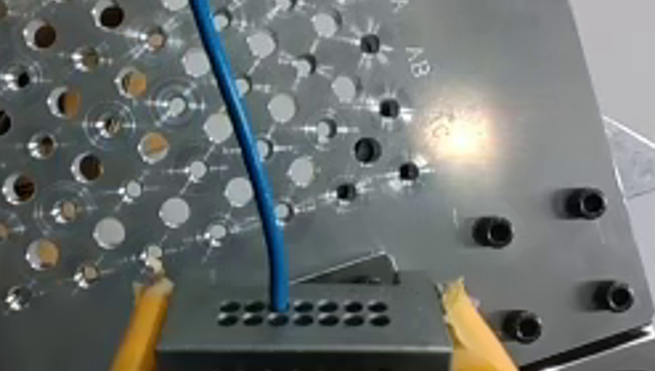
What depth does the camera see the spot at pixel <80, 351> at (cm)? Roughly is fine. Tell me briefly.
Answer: Estimated at 23 centimeters.
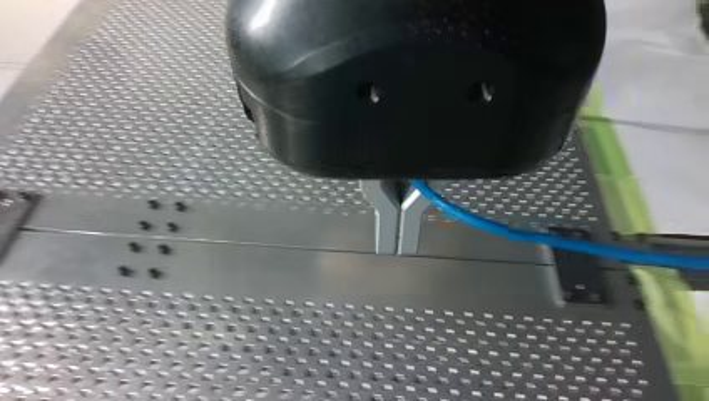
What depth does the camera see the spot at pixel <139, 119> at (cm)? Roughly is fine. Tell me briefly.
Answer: Estimated at 67 centimeters.
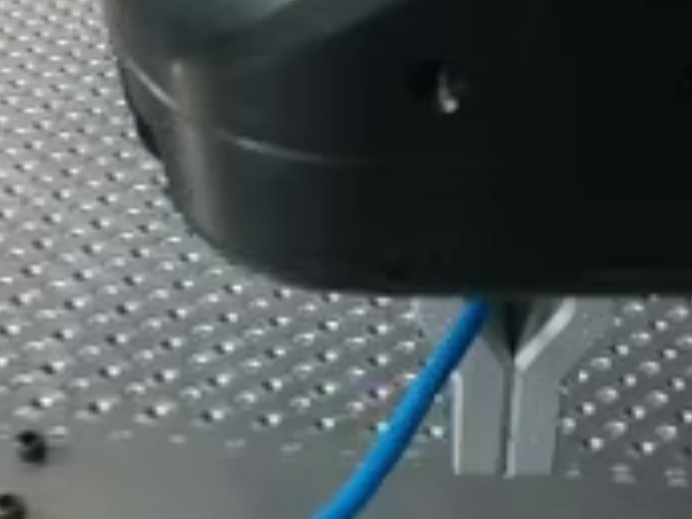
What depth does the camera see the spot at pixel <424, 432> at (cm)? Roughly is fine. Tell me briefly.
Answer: Estimated at 44 centimeters.
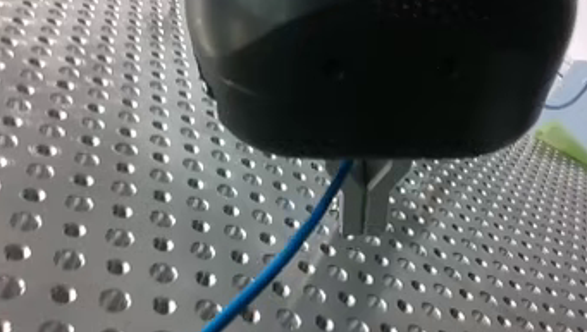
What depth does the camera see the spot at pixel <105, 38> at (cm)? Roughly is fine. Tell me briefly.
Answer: Estimated at 32 centimeters.
